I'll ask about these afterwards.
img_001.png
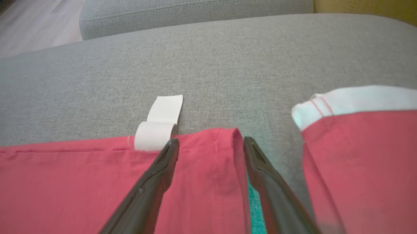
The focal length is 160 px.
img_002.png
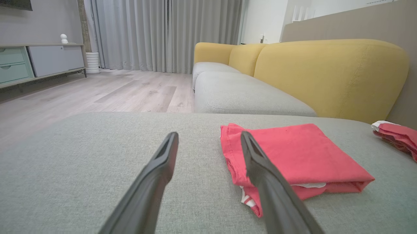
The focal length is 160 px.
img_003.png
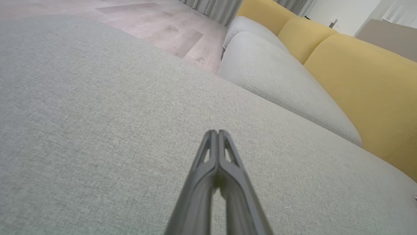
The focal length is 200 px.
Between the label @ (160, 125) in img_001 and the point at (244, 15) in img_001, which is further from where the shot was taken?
the point at (244, 15) in img_001
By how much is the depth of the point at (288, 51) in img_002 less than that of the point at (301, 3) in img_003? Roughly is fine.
2.06 metres
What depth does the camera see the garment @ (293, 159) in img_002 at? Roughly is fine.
about 0.24 metres
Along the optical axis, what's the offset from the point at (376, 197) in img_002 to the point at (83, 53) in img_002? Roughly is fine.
about 2.14 metres
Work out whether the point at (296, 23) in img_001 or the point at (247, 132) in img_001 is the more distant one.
the point at (296, 23) in img_001
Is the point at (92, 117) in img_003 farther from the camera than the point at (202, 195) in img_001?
yes
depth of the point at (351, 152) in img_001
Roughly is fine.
about 0.07 metres
